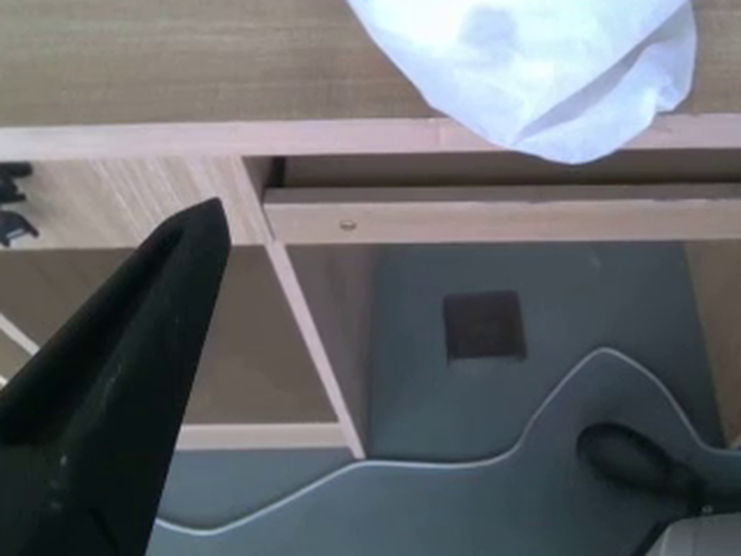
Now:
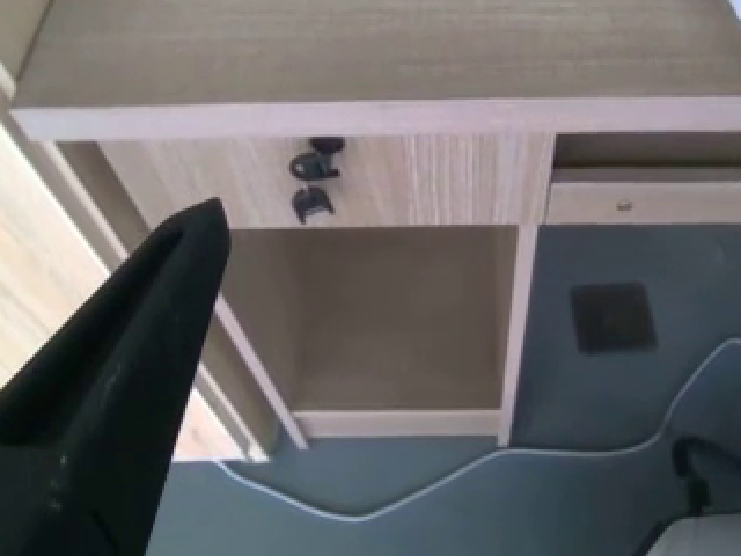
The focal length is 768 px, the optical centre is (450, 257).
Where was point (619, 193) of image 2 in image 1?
[337, 213]
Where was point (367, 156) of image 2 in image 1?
[61, 179]
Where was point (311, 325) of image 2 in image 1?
hidden
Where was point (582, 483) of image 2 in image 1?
[436, 494]
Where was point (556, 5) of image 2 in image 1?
[239, 26]
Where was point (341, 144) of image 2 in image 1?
[29, 169]
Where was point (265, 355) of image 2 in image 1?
hidden
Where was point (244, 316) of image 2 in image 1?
[44, 332]
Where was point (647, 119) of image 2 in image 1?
[308, 141]
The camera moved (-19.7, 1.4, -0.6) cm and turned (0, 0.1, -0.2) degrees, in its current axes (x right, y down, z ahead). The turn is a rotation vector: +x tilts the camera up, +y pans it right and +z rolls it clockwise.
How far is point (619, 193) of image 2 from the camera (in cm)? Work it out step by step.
Match in image 1: (337, 213)
Lens distortion: small
Corrected for the turn = (337, 213) rotated by (0, -0.1, 0.2) degrees = (336, 213)
Disparity in x = 336 - 619 = -283 px
Pixels from centre = 336 - 450 = -114 px
Depth = (focal length * move right - pixels from centre * move ahead) / disparity = (768 * (-19.7) - (-114) * (-0.6)) / (-283) = (-15129.6 - 68.4) / (-283) = -15198 / (-283) = 53.7 cm
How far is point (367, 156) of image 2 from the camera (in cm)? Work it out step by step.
Match in image 1: (61, 179)
Lens distortion: small
Corrected for the turn = (61, 179) rotated by (0, -0.1, 0.2) degrees = (60, 178)
Disparity in x = 60 - 367 = -307 px
Pixels from centre = 60 - 450 = -390 px
Depth = (focal length * move right - pixels from centre * move ahead) / disparity = (768 * (-19.7) - (-390) * (-0.6)) / (-307) = (-15129.6 - 234) / (-307) = -15363.6 / (-307) = 50.0 cm
